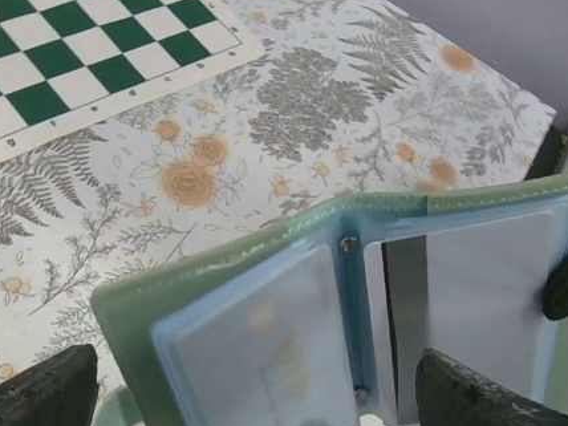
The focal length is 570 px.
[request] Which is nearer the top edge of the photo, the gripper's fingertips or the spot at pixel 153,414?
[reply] the gripper's fingertips
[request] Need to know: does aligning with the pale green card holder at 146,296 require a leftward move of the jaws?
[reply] yes
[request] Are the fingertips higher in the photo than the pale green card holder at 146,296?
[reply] no
